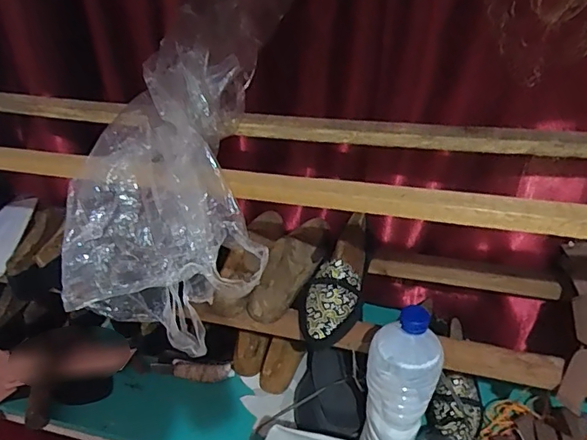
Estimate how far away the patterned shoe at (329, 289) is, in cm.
70.8
